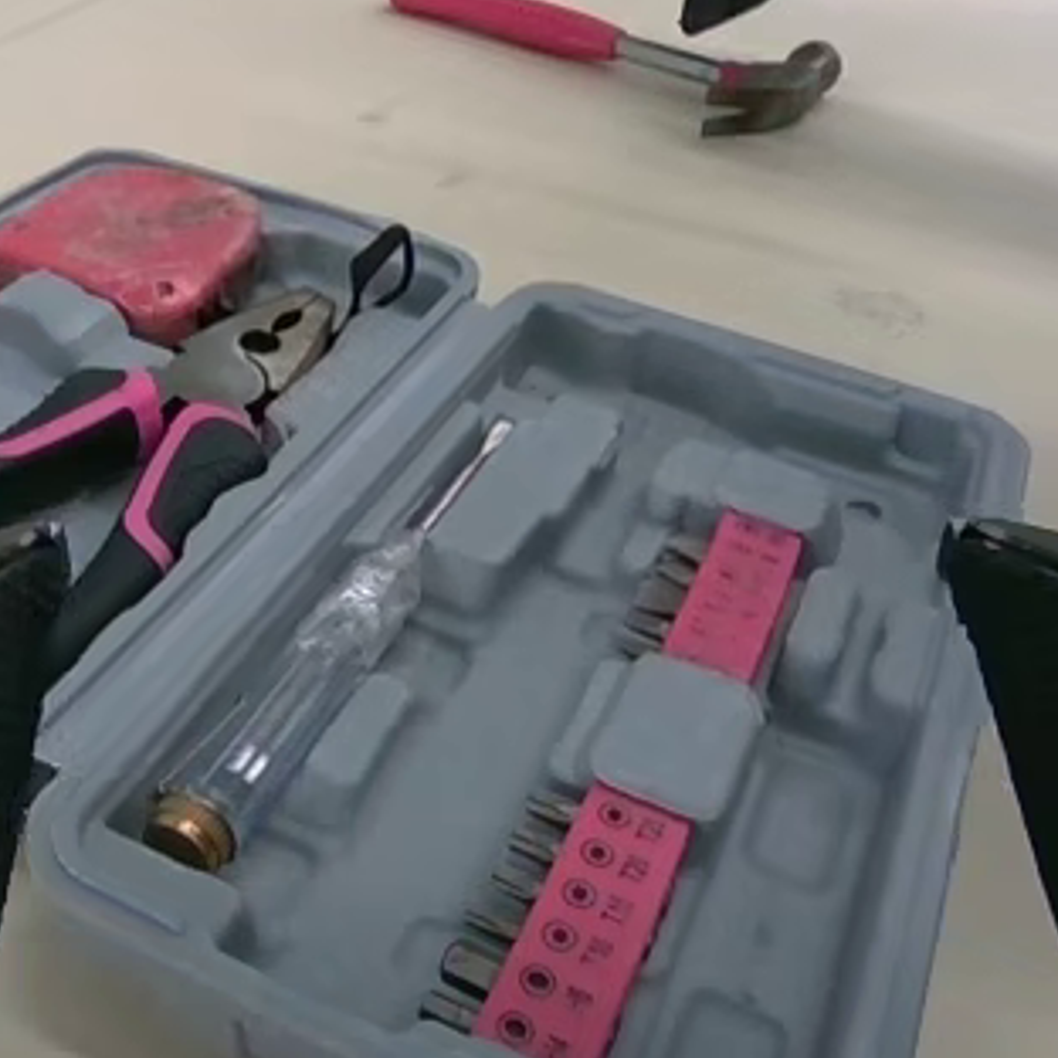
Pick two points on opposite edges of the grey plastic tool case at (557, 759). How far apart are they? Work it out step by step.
True size ≈ 13.5 cm
Edge pixels: (118, 626), (945, 878)
Size in the image = √((945 − 118)² + (878 − 626)²) = 865 px
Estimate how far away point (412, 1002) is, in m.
0.183
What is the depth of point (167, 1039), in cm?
18.3
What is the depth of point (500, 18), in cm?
52.2
